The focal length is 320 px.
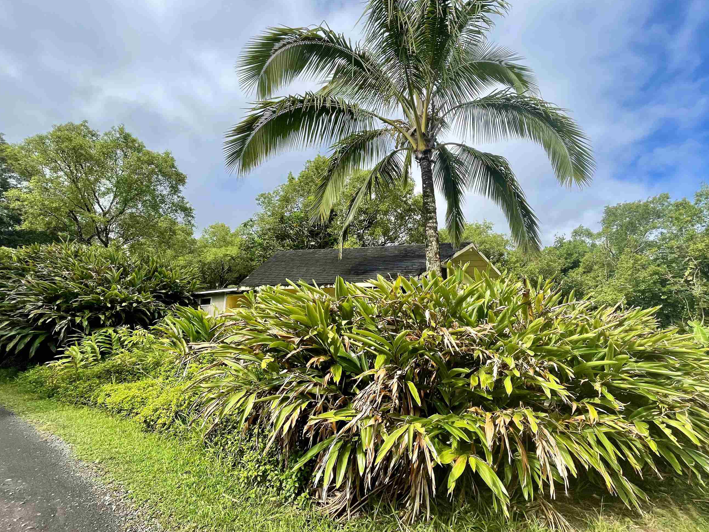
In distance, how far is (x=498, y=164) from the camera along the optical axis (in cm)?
706

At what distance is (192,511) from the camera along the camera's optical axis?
223 cm

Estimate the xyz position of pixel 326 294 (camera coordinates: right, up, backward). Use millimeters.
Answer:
(-259, -249, -2945)

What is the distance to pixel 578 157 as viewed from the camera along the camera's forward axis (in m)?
6.18

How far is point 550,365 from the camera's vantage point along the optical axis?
226 centimetres

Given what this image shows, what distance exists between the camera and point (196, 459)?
290 centimetres

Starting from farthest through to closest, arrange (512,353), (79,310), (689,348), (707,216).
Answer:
(707,216) → (79,310) → (689,348) → (512,353)

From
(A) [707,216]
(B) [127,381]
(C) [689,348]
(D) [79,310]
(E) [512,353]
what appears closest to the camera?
(E) [512,353]

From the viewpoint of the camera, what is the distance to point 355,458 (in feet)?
7.45

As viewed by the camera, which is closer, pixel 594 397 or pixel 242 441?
pixel 594 397

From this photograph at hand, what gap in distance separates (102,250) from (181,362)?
6335 millimetres

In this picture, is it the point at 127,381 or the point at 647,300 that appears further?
the point at 647,300

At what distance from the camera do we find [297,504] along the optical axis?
2301 millimetres

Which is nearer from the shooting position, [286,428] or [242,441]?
[286,428]

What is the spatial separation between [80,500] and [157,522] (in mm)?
762

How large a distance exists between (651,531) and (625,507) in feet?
0.57

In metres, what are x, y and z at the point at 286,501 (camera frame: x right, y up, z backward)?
(-0.48, -1.65, -2.33)

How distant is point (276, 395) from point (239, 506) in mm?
763

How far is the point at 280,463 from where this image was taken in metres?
2.49

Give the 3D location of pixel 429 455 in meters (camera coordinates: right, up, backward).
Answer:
(0.43, -1.10, -1.93)

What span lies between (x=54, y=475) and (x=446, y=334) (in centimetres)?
343

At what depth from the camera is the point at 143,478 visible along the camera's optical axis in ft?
8.70

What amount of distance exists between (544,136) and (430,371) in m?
6.09
